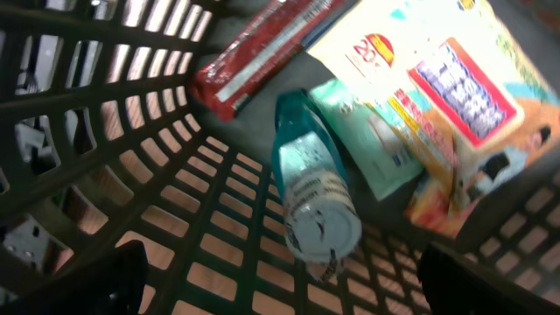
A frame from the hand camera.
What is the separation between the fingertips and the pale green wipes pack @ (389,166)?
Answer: 20.0 cm.
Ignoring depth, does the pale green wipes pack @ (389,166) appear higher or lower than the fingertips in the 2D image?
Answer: Higher.
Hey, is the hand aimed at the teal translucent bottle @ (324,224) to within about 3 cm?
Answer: Yes.
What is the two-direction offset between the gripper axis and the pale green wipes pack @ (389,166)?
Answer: Right: 10.1 cm, down: 5.2 cm.
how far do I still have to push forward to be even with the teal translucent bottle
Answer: 2.1 cm.
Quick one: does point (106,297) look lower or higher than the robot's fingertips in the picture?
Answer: Lower.
